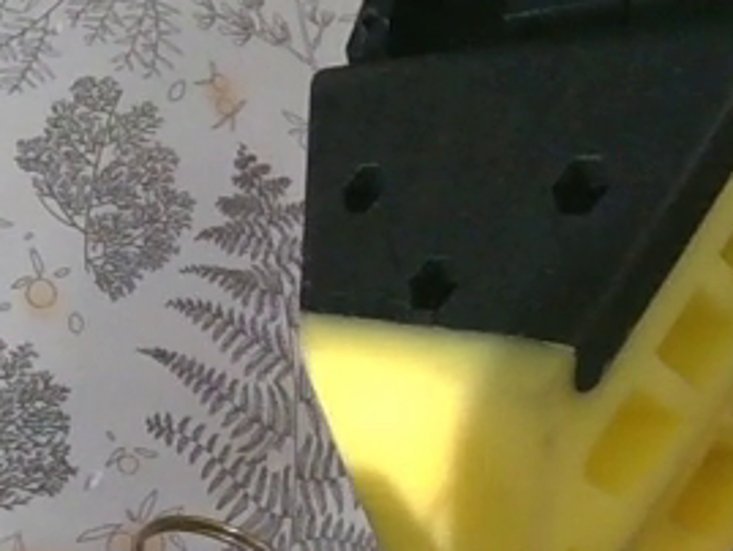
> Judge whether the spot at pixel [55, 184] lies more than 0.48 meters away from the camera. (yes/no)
No
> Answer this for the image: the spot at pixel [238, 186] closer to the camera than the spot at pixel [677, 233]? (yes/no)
No
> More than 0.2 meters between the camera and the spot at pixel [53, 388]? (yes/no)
Yes
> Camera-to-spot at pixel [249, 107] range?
0.371 meters
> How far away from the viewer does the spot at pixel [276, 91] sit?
0.379 meters
